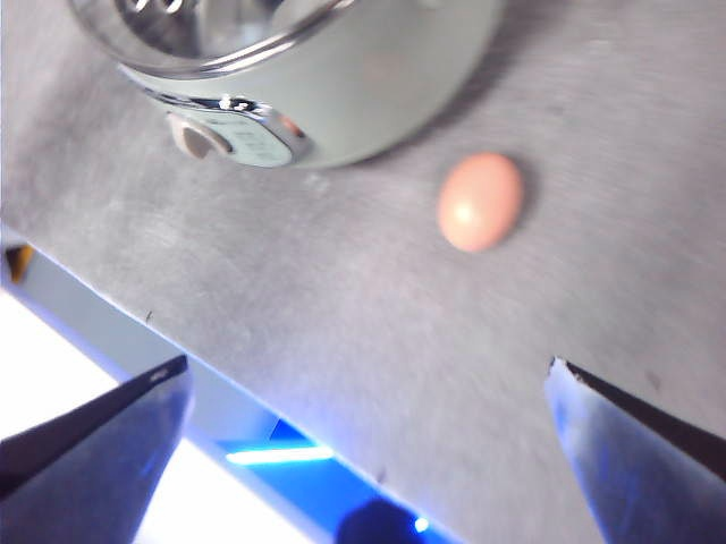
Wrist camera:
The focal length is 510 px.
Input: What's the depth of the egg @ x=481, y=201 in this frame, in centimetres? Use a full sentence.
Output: The estimated depth of the egg @ x=481, y=201 from the camera is 28.9 cm.
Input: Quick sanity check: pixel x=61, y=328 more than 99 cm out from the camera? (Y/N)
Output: N
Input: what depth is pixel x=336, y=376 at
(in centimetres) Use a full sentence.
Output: Relative to the camera, pixel x=336, y=376 sits at a depth of 33.6 cm.
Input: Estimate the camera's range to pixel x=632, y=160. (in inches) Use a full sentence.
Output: The distance from the camera to pixel x=632, y=160 is 11.7 in.
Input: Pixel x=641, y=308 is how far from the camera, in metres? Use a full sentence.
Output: In camera coordinates, pixel x=641, y=308 has a depth of 0.279 m.
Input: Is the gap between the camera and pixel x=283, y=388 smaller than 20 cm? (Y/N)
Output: N
